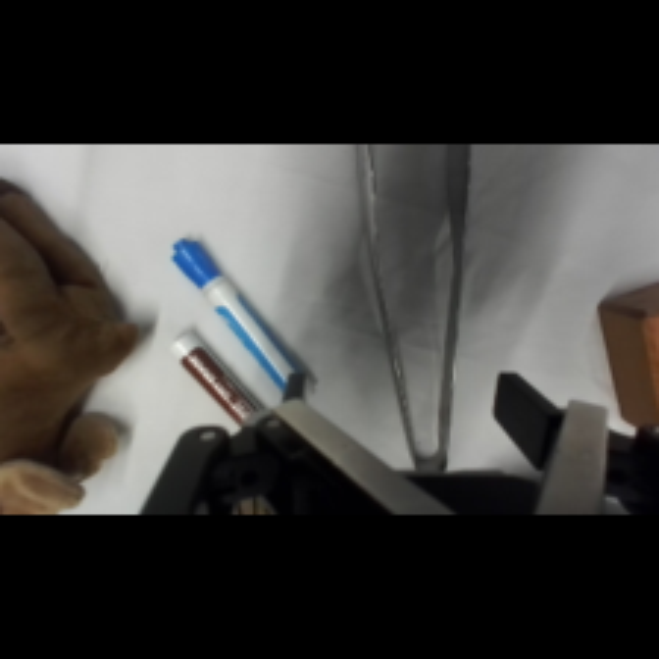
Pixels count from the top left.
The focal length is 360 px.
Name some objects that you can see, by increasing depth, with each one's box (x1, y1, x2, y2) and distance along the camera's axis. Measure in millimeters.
brown plush toy: [0, 179, 138, 515], 196 mm
brown wooden block: [600, 285, 659, 427], 205 mm
metal tongs: [359, 144, 471, 471], 218 mm
blue marker: [174, 241, 294, 391], 220 mm
dark red marker: [171, 332, 265, 427], 227 mm

